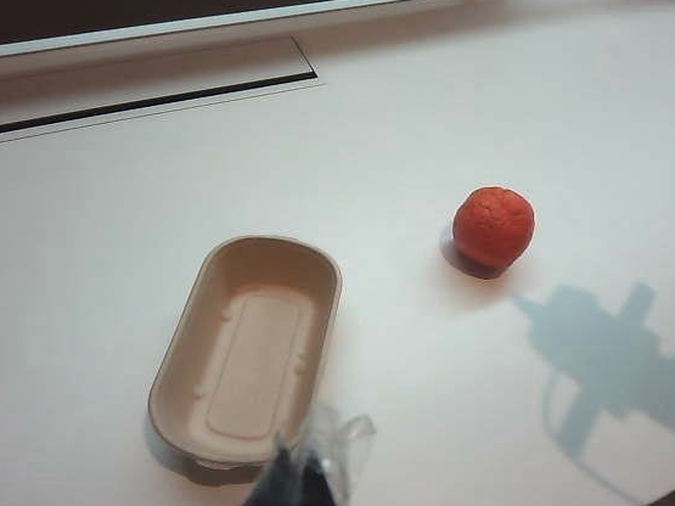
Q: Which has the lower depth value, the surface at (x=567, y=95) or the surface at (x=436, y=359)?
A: The surface at (x=436, y=359)
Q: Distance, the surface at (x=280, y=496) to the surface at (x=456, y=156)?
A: 58.5 cm
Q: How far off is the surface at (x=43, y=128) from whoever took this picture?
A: 61.0 cm
